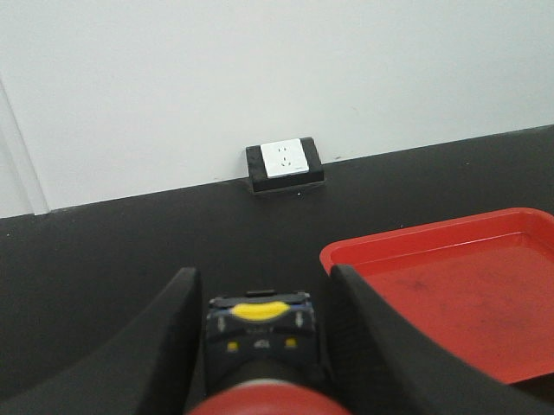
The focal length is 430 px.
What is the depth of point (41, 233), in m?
0.80
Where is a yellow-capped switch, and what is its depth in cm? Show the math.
Location: (262, 311)
Opposite edges: (231, 313), (288, 309)
Size in pixels = sqrt((288 - 231)^2 + (313 - 309)^2) = 57 px
Real size ≈ 1.4 cm
Distance = focal length * real size / size in pixels = 430 * 1.4 / 57 = 10.6 cm
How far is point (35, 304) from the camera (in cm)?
60.5
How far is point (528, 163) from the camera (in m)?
0.84
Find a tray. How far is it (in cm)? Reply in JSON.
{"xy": [470, 280], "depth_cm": 54.0}
